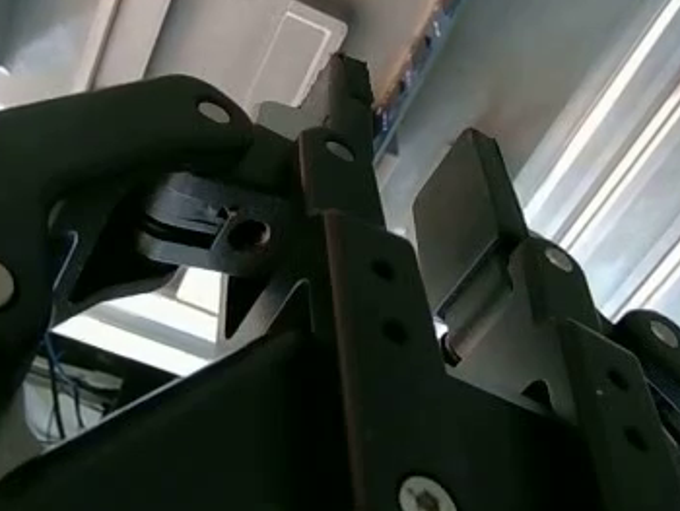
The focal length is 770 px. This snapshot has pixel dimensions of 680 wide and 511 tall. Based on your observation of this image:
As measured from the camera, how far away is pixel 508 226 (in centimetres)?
13.5

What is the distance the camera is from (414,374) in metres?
0.081

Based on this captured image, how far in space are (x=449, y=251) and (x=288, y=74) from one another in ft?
0.322

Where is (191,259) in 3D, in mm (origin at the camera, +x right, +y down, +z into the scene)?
(-22, 0, 113)

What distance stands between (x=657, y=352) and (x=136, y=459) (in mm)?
83

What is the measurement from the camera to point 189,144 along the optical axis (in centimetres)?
10.5

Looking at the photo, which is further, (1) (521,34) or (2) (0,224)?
(1) (521,34)

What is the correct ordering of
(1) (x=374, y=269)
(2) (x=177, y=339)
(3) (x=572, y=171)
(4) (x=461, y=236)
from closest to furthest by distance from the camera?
1. (1) (x=374, y=269)
2. (4) (x=461, y=236)
3. (3) (x=572, y=171)
4. (2) (x=177, y=339)

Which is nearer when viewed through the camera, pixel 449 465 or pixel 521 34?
pixel 449 465

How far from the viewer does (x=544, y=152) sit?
0.818 ft

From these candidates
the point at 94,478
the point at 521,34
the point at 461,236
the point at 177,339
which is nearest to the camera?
the point at 94,478

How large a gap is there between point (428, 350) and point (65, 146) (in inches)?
1.95

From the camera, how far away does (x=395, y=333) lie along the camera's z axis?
86 millimetres

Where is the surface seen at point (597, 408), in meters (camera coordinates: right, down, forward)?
(0.030, 0.018, 0.090)

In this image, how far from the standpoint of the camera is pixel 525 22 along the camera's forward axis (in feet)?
0.717

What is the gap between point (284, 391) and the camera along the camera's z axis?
81 mm

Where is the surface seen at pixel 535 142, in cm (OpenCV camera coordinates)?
(6.2, -3.6, 24.3)

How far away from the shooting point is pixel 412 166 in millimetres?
245

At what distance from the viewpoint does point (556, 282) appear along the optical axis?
0.395ft

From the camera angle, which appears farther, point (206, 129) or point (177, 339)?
point (177, 339)

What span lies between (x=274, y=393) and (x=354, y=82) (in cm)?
8.3

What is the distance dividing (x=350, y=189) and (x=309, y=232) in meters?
0.014
